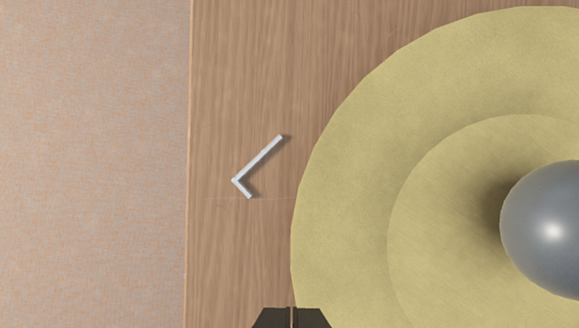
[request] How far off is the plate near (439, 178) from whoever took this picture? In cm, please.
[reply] ~22.6 centimetres
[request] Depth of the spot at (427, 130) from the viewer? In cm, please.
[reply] ~22.1 centimetres
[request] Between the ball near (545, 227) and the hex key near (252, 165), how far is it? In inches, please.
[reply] ~5.7 inches
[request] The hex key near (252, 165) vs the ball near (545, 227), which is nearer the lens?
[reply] the ball
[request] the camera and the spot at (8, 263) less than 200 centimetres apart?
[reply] yes
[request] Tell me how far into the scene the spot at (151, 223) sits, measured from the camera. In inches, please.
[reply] ~41.5 inches
